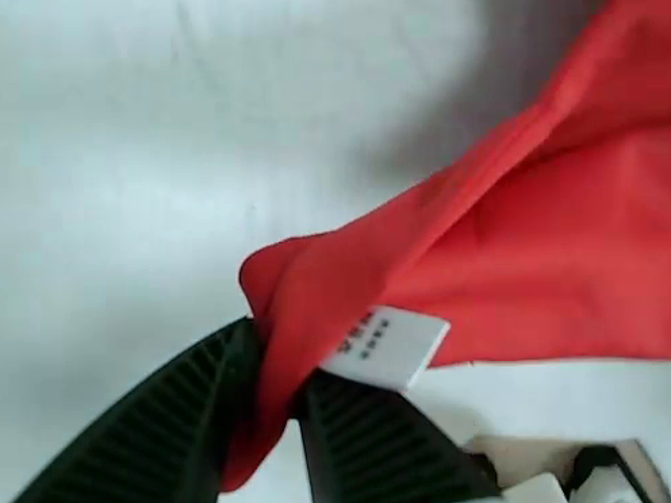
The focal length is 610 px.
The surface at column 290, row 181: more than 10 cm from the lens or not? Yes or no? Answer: Yes.
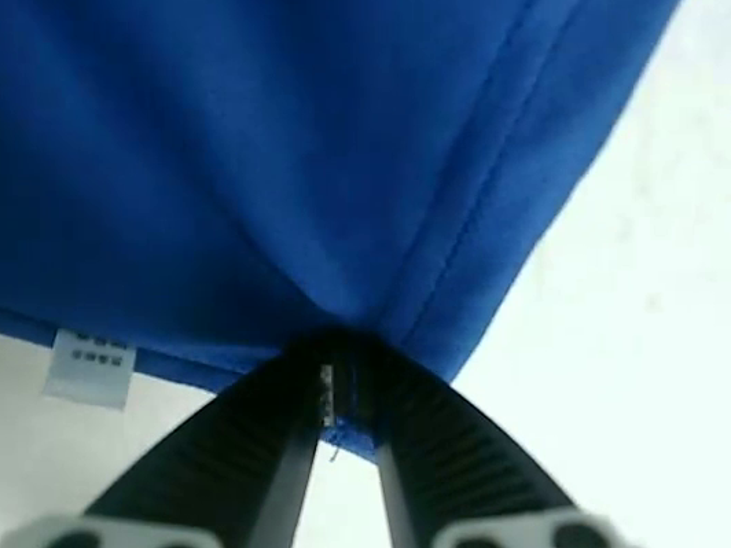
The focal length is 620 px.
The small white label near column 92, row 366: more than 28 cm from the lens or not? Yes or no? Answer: No.
